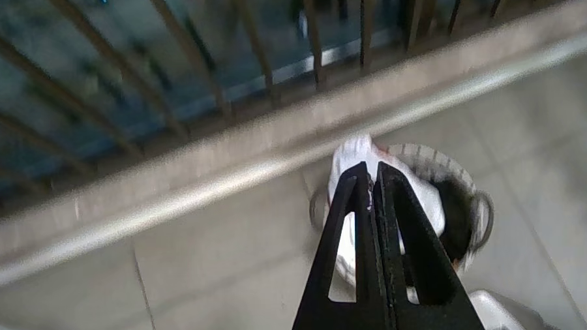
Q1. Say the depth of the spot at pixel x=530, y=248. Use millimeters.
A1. About 1177 mm from the camera.

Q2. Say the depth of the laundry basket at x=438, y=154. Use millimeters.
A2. About 1071 mm from the camera.

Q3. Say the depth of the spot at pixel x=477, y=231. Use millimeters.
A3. About 920 mm from the camera.

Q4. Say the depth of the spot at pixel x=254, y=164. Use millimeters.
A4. About 1196 mm from the camera.

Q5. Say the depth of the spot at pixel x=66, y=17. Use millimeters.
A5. About 726 mm from the camera.

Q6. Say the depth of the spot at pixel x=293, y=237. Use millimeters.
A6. About 1310 mm from the camera.

